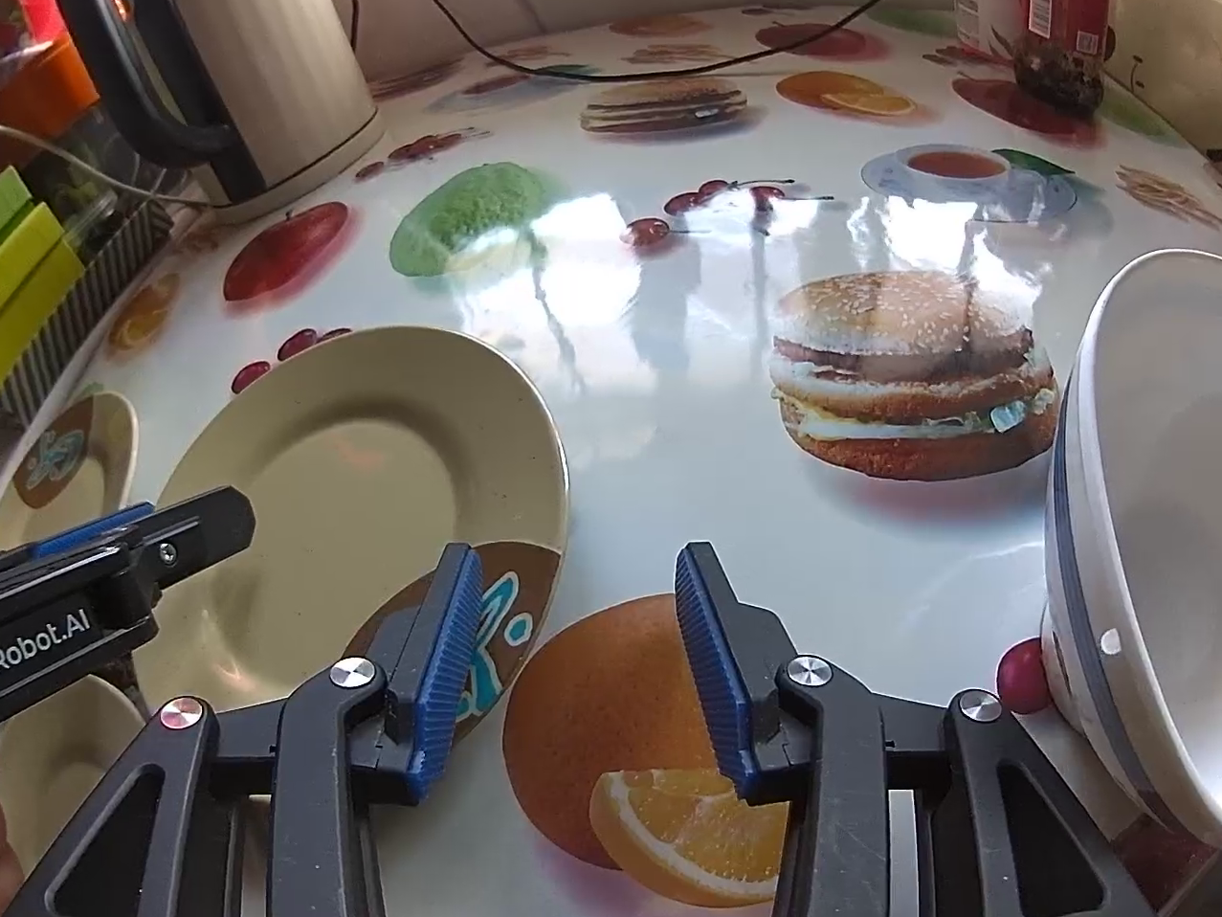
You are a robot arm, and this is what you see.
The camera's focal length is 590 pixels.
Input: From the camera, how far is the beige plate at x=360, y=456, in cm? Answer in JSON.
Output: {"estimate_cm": 17.4}
